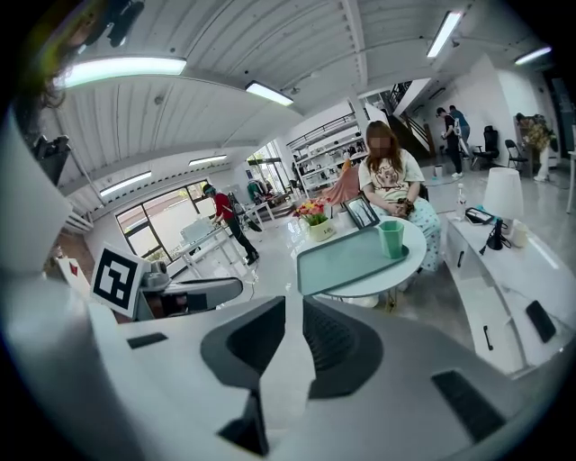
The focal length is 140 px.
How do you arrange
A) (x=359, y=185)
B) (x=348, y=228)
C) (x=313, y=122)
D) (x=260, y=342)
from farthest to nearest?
(x=313, y=122) > (x=359, y=185) > (x=348, y=228) > (x=260, y=342)

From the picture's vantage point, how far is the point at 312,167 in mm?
3722

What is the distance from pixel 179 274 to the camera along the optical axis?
10.702 ft

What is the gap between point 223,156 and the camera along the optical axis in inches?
127.08

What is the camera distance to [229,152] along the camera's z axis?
149.20 inches

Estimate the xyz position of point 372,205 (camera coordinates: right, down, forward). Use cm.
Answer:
(61.5, -18.4, 95.3)

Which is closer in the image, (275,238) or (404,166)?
(404,166)

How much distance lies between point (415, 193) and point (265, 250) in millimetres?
2330

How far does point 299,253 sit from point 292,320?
808 mm

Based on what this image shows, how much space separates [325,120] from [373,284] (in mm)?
5163

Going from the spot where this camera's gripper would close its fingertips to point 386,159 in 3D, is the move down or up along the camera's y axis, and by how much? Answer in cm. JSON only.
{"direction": "up", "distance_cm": 57.7}

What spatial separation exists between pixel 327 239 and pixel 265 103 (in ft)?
10.572

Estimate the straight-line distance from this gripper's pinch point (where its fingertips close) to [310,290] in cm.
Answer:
27.4

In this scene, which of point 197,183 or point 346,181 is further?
point 197,183

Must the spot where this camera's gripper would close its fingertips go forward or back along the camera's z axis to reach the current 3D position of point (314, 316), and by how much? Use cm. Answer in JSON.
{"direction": "back", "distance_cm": 2.3}

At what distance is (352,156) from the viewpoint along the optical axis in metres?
2.976

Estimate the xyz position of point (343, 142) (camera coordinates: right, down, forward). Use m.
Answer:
(1.289, -2.194, 2.975)

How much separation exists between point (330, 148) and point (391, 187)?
2933mm

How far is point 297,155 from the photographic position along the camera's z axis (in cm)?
383.6

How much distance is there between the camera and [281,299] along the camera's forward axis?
0.316 ft

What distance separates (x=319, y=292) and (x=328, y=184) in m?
3.821

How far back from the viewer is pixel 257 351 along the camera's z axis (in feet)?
0.221

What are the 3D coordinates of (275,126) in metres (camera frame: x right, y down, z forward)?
(-0.482, -3.043, 3.438)

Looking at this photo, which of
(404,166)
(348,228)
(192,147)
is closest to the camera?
(348,228)

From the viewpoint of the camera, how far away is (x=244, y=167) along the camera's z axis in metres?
4.788

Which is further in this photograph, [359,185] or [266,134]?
[266,134]

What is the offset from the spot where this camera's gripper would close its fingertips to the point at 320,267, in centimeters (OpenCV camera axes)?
(10.1, 7.2, 32.5)
